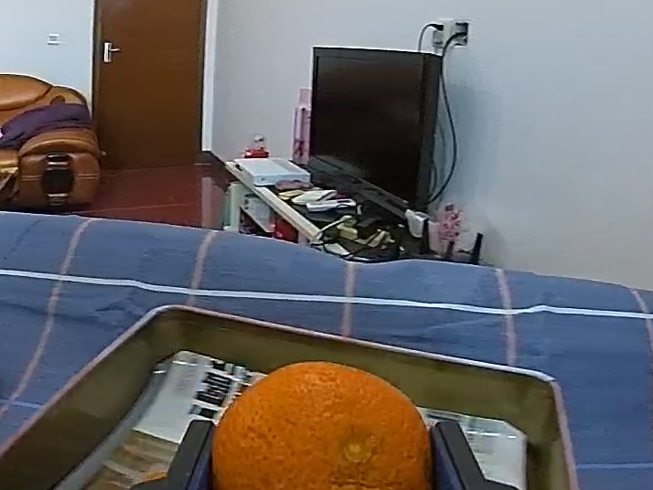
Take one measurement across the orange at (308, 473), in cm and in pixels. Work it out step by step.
Actual span ≈ 4.1 cm
Opposite edges: (212, 473), (430, 473)
Span in pixels = 430 - 212 = 218 px
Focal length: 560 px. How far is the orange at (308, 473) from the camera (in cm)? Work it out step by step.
Depth = focal length × actual span / span in pixels = 560 × 4.1 / 218 = 10.5 cm
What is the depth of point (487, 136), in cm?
147.2
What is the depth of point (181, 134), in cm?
434.0
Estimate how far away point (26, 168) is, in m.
2.914
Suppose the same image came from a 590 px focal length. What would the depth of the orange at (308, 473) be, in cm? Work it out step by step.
Depth = focal length × actual span / span in pixels = 590 × 4.1 / 218 = 11.1 cm
